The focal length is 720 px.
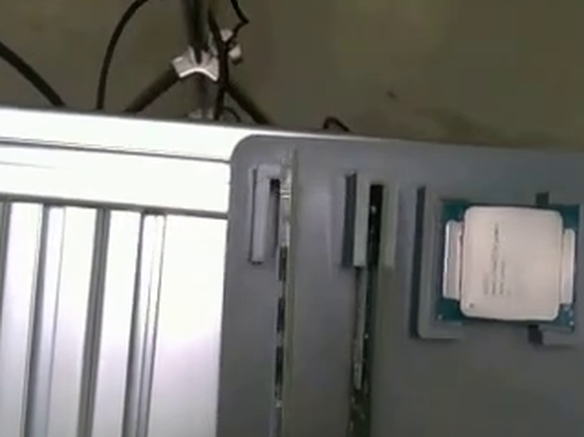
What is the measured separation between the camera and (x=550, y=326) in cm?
28.2

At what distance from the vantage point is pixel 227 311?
27.8cm

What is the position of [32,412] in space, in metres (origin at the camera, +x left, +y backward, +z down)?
(0.103, -0.273, 0.077)

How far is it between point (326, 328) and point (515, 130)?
99.1cm

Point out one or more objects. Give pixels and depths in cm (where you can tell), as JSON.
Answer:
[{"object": "grey tray", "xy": [462, 426], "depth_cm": 28.5}, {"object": "square processor chip", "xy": [511, 260], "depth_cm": 27.7}, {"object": "ram", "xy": [279, 335]}]

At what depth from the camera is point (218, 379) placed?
279 mm

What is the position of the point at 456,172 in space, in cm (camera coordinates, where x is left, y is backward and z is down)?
(-6.4, -29.0, -1.7)

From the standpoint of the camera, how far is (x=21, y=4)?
1118 mm

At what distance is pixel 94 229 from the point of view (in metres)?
0.28

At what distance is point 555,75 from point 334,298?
104.1cm

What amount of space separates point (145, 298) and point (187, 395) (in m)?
0.04

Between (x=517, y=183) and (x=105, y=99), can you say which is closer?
(x=517, y=183)

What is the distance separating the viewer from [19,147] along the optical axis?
28.1 centimetres

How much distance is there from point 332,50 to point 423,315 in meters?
0.94

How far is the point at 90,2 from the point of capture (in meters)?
1.13

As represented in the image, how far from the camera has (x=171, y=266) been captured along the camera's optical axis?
0.28 metres

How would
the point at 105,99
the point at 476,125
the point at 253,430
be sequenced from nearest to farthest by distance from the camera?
the point at 253,430, the point at 105,99, the point at 476,125

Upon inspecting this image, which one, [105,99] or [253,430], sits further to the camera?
[105,99]
